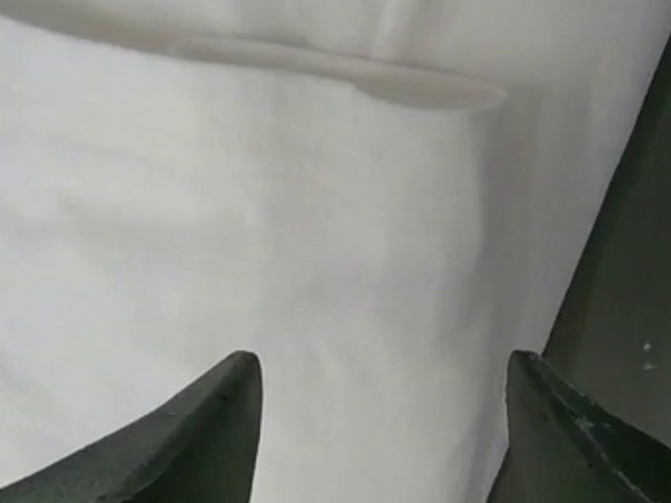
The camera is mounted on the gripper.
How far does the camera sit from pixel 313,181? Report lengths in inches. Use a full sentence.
Seen from the camera, pixel 313,181 lies at a depth of 8.1 in.
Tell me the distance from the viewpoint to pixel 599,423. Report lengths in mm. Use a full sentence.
Pixel 599,423 is at a depth of 104 mm.
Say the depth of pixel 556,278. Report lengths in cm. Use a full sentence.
From where the picture was taken, pixel 556,278 is about 18.7 cm away.
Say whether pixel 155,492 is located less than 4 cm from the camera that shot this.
no
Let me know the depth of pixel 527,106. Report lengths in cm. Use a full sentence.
Pixel 527,106 lies at roughly 17.9 cm from the camera.
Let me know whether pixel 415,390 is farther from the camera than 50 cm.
no
